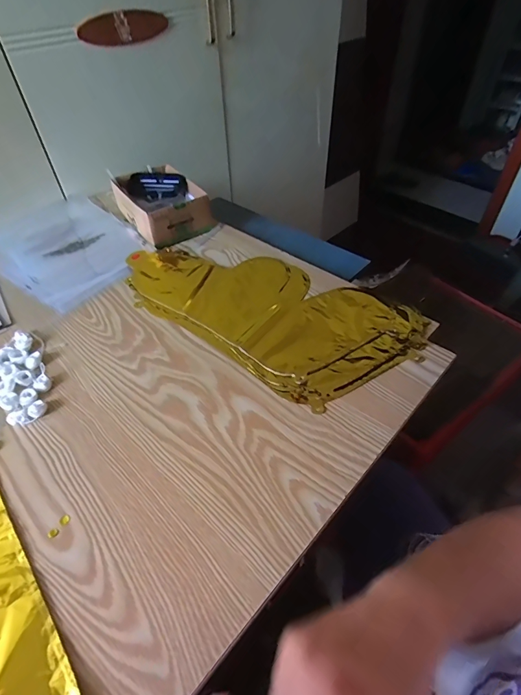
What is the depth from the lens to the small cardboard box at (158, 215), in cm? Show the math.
Edges: (125, 219), (207, 194)
True size across the line of sight ≈ 16.5 cm
Apparent size = √((207 − 125)² + (219 − 194)²) = 86 px
Focal length ≈ 380 px
Distance = focal length × true size ÷ apparent size = 380 × 16.5 ÷ 86 = 72.9 cm
